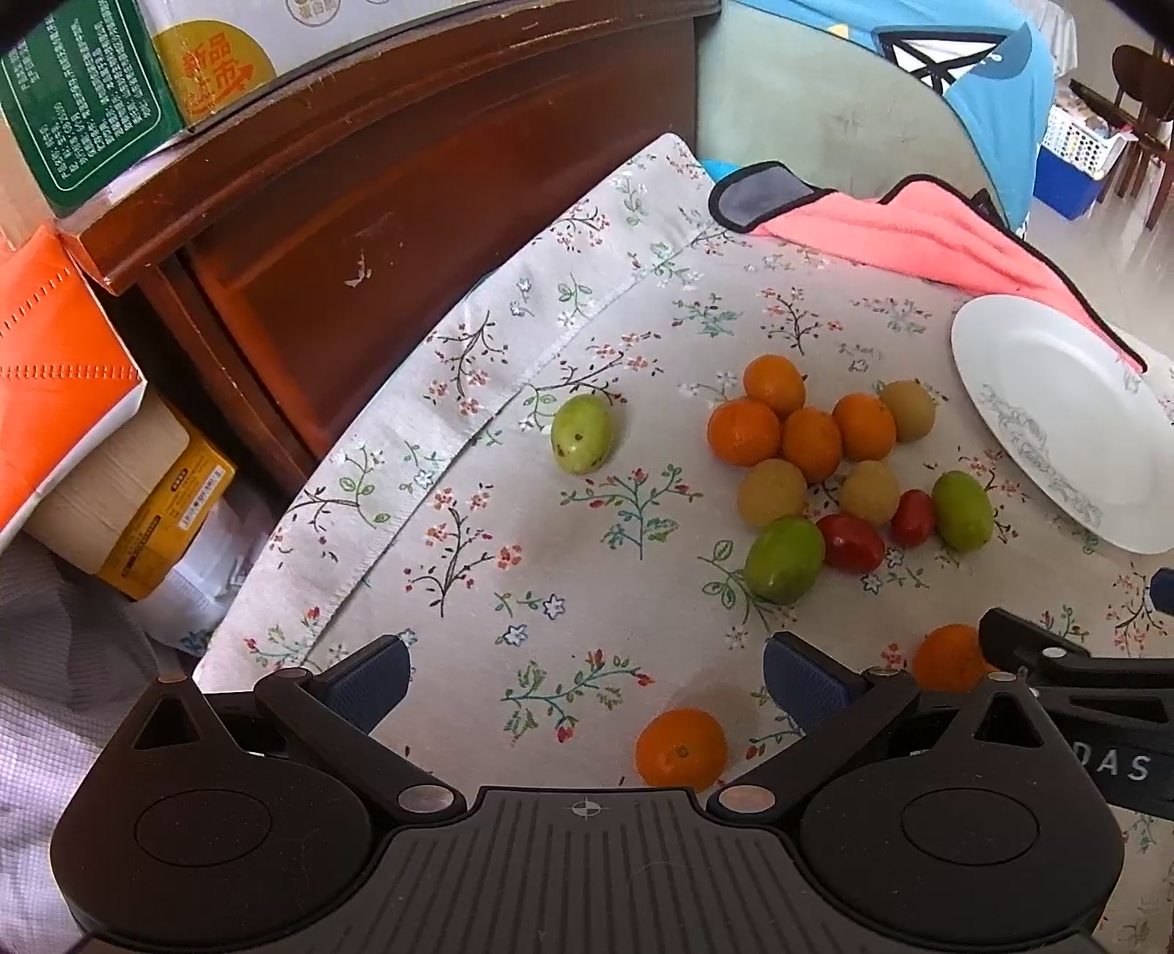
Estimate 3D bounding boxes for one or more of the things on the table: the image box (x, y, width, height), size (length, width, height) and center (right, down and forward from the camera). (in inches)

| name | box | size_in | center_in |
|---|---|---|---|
| green jujube fruit | [743, 516, 82, 89] | [1.2, 1.0, 0.9] | [2.9, 1.3, 7.7] |
| green jujube fruit | [932, 470, 62, 83] | [1.3, 1.0, 0.9] | [6.3, 0.6, 7.8] |
| red cherry tomato | [817, 514, 69, 61] | [1.1, 0.7, 0.7] | [4.1, 1.1, 7.9] |
| red cherry tomato | [890, 489, 46, 59] | [0.8, 0.8, 0.6] | [5.4, 0.7, 8.0] |
| brown longan fruit | [839, 461, 61, 66] | [1.0, 0.9, 0.9] | [4.6, 0.4, 8.2] |
| orange tangerine | [781, 407, 61, 77] | [1.0, 1.0, 1.1] | [3.8, -0.4, 8.7] |
| orange tangerine | [707, 398, 74, 69] | [1.2, 1.0, 1.0] | [2.6, -0.6, 9.0] |
| brown longan fruit | [879, 380, 57, 63] | [1.0, 0.9, 0.9] | [6.1, -1.3, 9.2] |
| green jujube fruit | [550, 394, 63, 81] | [1.2, 1.0, 0.9] | [-0.1, -0.6, 9.4] |
| orange tangerine | [743, 354, 63, 66] | [1.1, 0.9, 1.1] | [3.4, -1.5, 9.5] |

